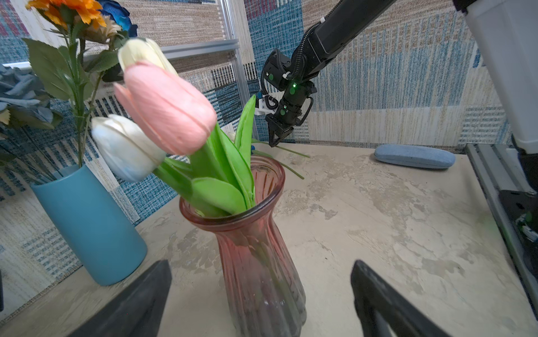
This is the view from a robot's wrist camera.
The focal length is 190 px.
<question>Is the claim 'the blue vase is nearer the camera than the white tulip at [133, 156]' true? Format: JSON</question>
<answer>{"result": "no"}</answer>
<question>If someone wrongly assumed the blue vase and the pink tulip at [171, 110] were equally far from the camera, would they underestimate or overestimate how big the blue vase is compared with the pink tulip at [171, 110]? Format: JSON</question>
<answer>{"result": "underestimate"}</answer>
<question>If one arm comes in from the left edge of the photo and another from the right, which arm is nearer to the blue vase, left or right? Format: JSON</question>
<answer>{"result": "left"}</answer>
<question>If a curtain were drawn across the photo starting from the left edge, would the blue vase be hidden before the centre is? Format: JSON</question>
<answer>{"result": "yes"}</answer>
